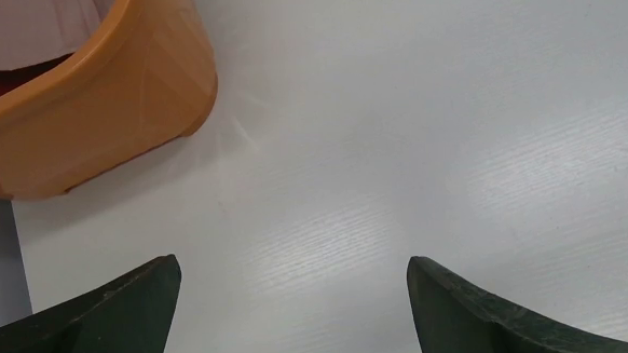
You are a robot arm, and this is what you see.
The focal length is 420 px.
How far forward of the tool tip is the cloth at (32, 7), along the tool axis in centimeters? No need to be exact. 27 cm
In the left-right direction, how far is the cloth at (32, 7) from the fingers in centimeters? No need to be exact. 22 cm left
